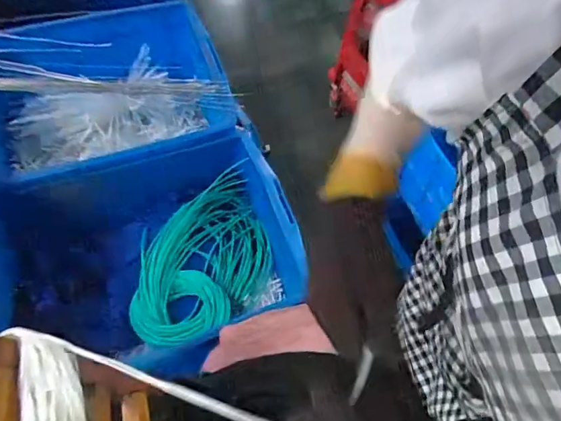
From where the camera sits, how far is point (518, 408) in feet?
0.925

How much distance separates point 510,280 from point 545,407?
0.074m

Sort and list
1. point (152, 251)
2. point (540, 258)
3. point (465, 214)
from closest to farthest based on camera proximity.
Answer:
point (540, 258)
point (465, 214)
point (152, 251)

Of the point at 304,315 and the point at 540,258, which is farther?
the point at 304,315

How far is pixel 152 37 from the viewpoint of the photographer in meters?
1.087

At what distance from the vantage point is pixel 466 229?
30.0 centimetres

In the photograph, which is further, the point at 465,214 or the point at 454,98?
the point at 465,214

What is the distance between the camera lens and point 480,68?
0.802 ft

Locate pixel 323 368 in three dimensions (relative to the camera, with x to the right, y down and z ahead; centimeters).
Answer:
(7.0, 25.5, 73.2)

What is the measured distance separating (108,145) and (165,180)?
0.852 feet

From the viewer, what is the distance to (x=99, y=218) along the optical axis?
3.197ft

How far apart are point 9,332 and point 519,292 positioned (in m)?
0.422

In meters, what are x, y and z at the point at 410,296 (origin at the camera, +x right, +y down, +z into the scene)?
(0.221, 0.146, 0.764)

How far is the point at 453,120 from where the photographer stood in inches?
11.52

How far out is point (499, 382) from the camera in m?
0.294

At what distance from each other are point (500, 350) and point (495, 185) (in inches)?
4.15

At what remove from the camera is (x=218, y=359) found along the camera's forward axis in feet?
2.392

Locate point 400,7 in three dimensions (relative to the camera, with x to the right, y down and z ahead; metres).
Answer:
(0.112, -0.191, 0.421)

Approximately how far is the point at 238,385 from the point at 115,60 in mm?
742

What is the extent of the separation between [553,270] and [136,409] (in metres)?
0.544

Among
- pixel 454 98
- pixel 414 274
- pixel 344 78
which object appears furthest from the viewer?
pixel 344 78

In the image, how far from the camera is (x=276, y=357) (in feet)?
2.338

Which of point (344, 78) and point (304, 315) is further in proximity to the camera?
point (344, 78)
